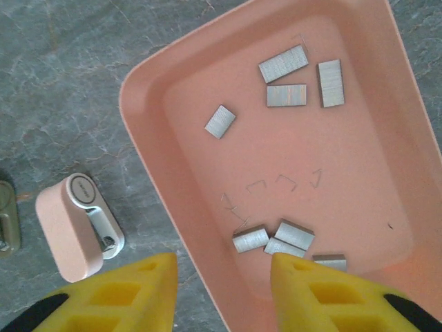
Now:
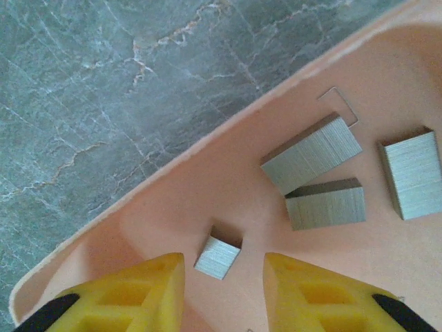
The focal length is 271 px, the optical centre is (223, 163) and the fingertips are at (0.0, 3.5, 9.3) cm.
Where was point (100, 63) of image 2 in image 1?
out of view
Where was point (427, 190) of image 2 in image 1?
[335, 90]
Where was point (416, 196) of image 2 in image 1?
[330, 93]
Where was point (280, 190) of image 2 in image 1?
[265, 80]
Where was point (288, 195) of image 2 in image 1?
[269, 83]
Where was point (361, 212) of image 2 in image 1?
[304, 100]
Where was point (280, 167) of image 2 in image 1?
[268, 66]
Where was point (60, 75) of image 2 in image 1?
out of view
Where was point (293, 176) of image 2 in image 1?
[273, 72]
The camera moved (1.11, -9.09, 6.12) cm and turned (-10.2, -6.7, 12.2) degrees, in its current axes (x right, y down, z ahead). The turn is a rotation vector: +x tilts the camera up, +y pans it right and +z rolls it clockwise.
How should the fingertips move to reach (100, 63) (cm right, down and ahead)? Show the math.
Same point in image 1: out of view, so can't triangulate
Estimated depth ≈ 8.4 cm
Right of the camera = (x - centre x) × depth / focal length = (100 - 223) × 8.4 / 271 = -3.8 cm
Down from the camera = (y - centre y) × depth / focal length = (63 - 163) × 8.4 / 271 = -3.1 cm
From the fingertips = (right, down, depth) - fingertips = (-3.8, -3.1, 8.4) - (0.0, 3.5, 9.3) = (-3.8, -6.6, -0.9) cm
Between the fingers? no
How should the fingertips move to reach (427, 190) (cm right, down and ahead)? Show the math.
Same point in image 1: (335, 90)
Lens distortion: small
Corrected for the turn = (335, 90) rotated by (10.2, 6.7, -12.2) degrees = (358, 0)
Disparity in y = 0 - 190 = -190 px
Pixels from centre = 0 - 163 = -163 px
Depth = (focal length × move down - pixels from centre × move ahead) / disparity = (271 × (-9.09) - (-163) × 6.12) / (-190) = (-2463.39 - (-997.56)) / (-190) = -1465.83 / (-190) = 7.7 cm
Right of the camera = (x - centre x) × depth / focal length = (427 - 223) × 7.7 / 271 = 5.8 cm
Down from the camera = (y - centre y) × depth / focal length = (190 - 163) × 7.7 / 271 = 0.8 cm
From the fingertips = (right, down, depth) - fingertips = (5.8, 0.8, 7.7) - (0.0, 3.5, 9.3) = (5.8, -2.7, -1.6) cm
Between the fingers? no
